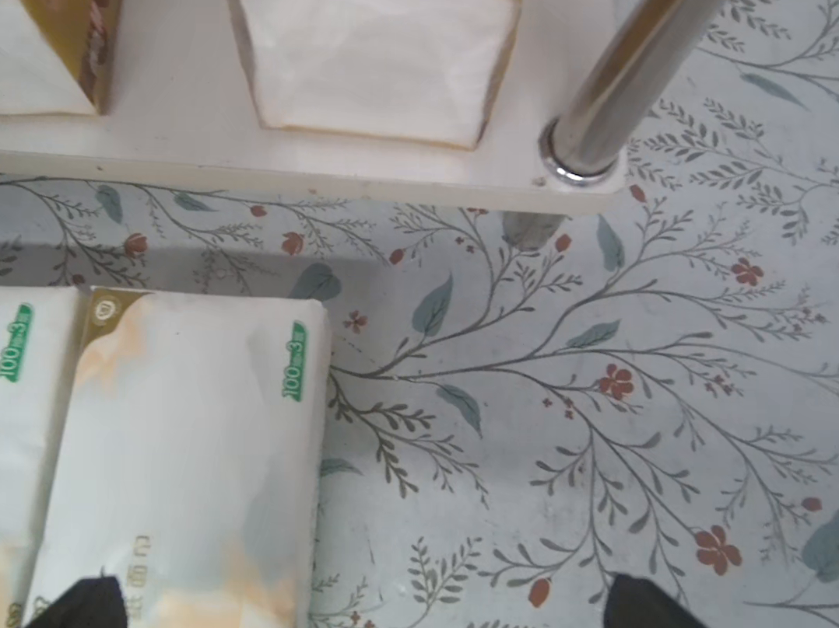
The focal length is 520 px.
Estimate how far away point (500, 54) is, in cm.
15.8
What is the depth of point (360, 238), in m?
0.266
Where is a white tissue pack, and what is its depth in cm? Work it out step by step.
Position in the image: (185, 477)
Edges: (49, 503), (313, 524)
Span in the image = sqrt((313 - 49)**2 + (524 - 503)**2) = 265 px
Physical span ~ 8.8 cm
Distance = focal length * physical span / span in the image = 520 * 8.8 / 265 = 17.3 cm
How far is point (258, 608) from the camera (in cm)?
16.4
